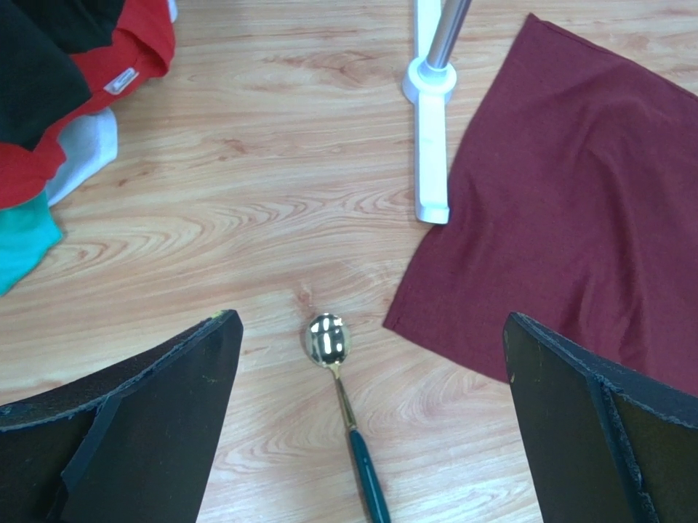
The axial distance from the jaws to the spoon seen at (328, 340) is 5 inches.
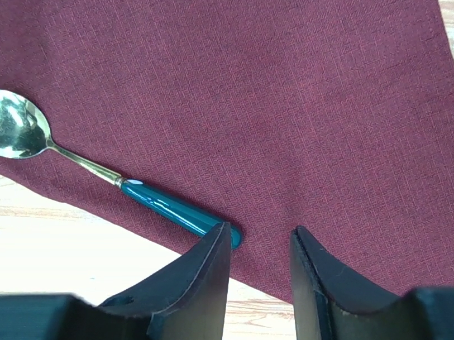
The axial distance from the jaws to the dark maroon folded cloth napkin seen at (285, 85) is 4 inches.
